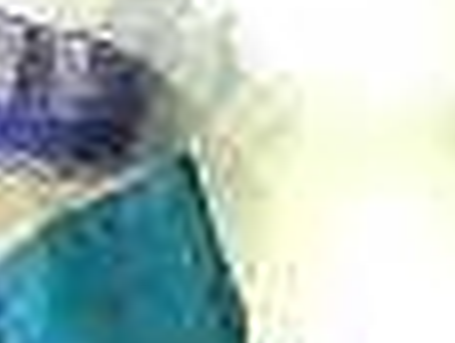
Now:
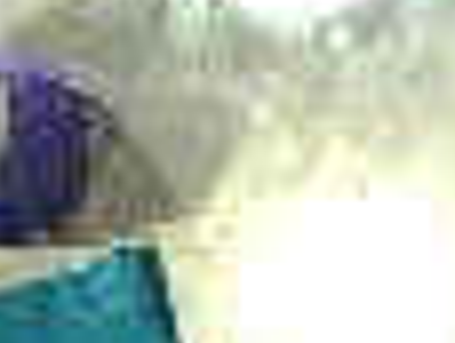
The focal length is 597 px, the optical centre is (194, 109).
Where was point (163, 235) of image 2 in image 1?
[195, 145]
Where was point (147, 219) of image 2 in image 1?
[184, 137]
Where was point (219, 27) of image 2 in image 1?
[226, 1]
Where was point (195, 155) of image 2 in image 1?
[214, 87]
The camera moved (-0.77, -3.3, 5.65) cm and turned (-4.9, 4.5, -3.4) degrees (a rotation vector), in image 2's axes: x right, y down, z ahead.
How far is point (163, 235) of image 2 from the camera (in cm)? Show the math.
Match in image 1: (195, 145)
Lens distortion: small
Without the rotation = (195, 145) rotated by (4.9, -4.5, 3.4) degrees = (147, 93)
Parallax in y = 93 - 235 = -142 px
Pixels from centre = 93 - 109 = -16 px
Depth = (focal length * move down - pixels from centre * move ahead) / parallax = (597 * (-3.3) - (-16) * 5.65) / (-142) = (-1970.1 - (-90.4)) / (-142) = -1879.7 / (-142) = 13.2 cm
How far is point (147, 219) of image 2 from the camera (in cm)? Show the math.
Match in image 1: (184, 137)
Lens distortion: small
Without the rotation = (184, 137) rotated by (4.9, -4.5, 3.4) degrees = (137, 84)
Parallax in y = 84 - 219 = -135 px
Pixels from centre = 84 - 109 = -25 px
Depth = (focal length * move down - pixels from centre * move ahead) / parallax = (597 * (-3.3) - (-25) * 5.65) / (-135) = (-1970.1 - (-141.25)) / (-135) = -1828.85 / (-135) = 13.5 cm
